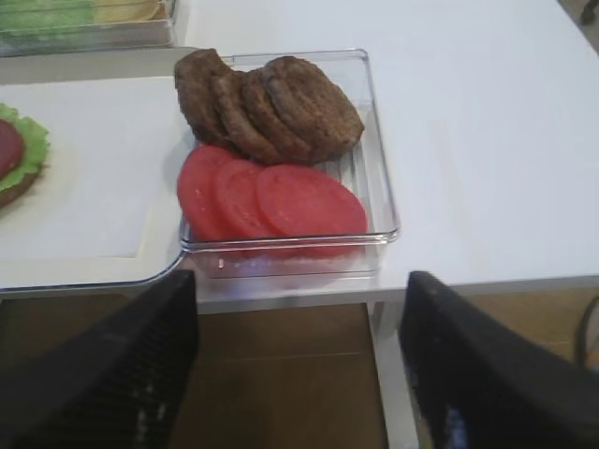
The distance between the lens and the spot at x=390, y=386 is 99 centimeters.
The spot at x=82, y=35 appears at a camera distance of 43 centimeters.
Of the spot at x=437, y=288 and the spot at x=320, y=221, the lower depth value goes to the spot at x=437, y=288.
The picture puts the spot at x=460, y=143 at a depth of 38 centimeters.
